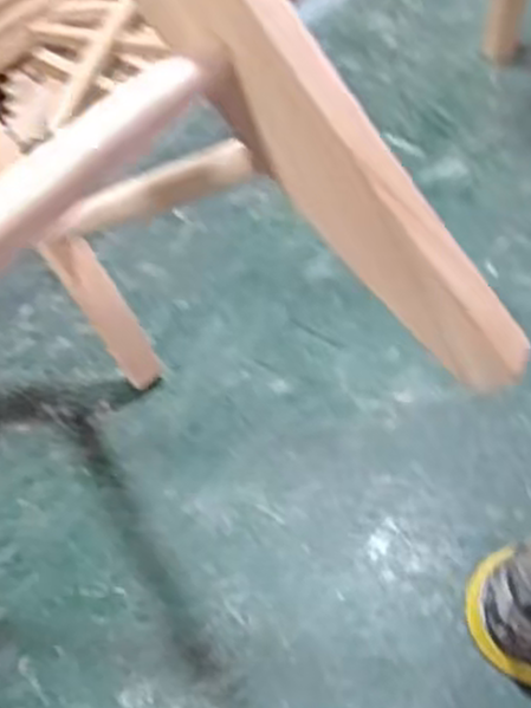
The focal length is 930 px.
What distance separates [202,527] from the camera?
0.788 metres

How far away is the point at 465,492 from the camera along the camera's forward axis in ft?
2.566

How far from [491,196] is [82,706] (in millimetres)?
654

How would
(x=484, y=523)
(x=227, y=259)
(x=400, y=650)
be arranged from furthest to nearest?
(x=227, y=259) > (x=484, y=523) > (x=400, y=650)

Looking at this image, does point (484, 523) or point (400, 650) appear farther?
point (484, 523)

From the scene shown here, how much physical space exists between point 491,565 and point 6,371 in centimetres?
51.0

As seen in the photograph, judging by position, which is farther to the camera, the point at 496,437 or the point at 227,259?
the point at 227,259

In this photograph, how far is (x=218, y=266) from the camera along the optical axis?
3.249 ft

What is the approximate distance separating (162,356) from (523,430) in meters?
0.354

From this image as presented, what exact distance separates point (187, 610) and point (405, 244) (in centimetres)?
41.6

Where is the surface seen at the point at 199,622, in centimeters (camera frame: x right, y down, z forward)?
(-5.3, 21.6, 73.0)

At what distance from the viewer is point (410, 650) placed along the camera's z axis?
69.0 cm

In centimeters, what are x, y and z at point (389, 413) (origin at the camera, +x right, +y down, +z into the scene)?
(11.4, 5.5, 84.2)

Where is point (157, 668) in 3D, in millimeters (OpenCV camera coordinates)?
(-85, 247, 710)

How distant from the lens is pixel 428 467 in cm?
80.0

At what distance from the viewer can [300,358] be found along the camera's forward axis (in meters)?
0.898

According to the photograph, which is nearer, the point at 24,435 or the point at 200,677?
the point at 200,677

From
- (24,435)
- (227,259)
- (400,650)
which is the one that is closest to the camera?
(400,650)

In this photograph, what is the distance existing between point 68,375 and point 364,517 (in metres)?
0.335

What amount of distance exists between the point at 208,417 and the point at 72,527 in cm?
15.9

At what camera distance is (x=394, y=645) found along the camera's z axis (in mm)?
694

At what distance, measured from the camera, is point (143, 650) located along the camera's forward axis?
72.1 centimetres

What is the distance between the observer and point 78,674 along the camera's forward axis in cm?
71.8
